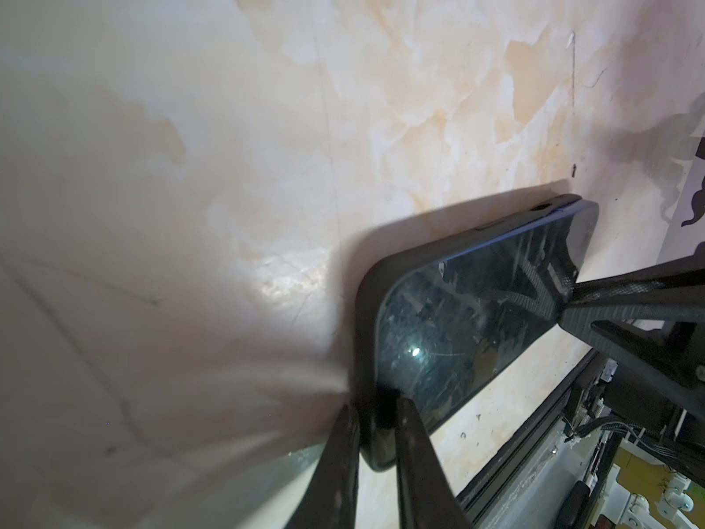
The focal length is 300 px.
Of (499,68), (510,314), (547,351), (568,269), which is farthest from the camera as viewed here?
(547,351)

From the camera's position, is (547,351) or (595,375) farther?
(595,375)

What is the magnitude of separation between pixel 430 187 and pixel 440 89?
0.084 feet

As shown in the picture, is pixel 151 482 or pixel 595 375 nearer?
pixel 151 482

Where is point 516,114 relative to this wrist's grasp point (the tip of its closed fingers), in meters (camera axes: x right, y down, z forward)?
(0.055, -0.100, 0.009)

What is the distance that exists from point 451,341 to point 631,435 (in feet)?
1.329

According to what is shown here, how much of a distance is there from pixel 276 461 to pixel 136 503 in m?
0.031

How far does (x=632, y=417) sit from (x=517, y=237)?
0.367 meters

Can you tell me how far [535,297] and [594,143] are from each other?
99mm

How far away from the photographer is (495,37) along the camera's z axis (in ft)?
0.284

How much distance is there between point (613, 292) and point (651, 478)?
1302 mm

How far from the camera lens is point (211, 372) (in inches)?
2.64

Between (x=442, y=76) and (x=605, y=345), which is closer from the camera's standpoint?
(x=442, y=76)

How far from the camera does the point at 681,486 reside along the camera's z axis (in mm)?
831

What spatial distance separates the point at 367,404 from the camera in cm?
8.9

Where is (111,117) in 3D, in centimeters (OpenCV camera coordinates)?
(-3.5, -2.0, 4.6)

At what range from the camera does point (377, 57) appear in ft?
0.218

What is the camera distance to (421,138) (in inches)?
3.20

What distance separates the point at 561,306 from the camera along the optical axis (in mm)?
157

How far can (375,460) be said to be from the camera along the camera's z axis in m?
0.097

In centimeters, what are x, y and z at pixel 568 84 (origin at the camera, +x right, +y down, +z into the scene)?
(9.6, -7.5, 12.1)

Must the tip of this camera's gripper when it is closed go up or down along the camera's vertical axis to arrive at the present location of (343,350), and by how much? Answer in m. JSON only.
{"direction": "up", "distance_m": 0.024}

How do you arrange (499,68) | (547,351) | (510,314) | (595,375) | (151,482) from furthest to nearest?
(595,375) > (547,351) > (510,314) > (499,68) > (151,482)

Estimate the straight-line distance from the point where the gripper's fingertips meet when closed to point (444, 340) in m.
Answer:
0.034

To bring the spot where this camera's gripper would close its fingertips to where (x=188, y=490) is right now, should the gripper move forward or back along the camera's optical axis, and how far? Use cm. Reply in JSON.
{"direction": "back", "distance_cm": 2.3}

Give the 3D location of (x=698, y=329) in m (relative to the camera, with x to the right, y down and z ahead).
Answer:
(0.170, 0.030, 0.133)

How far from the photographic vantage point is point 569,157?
14.2cm
